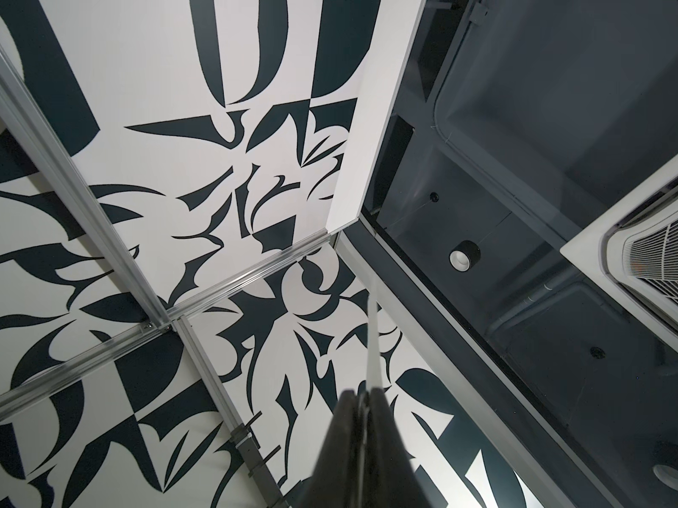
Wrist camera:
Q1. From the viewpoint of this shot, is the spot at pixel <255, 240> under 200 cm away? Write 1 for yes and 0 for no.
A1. 1

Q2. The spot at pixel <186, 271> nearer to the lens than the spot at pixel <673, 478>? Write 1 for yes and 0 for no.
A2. 1

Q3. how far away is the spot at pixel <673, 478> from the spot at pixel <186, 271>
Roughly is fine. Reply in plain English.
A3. They're about 245 cm apart.

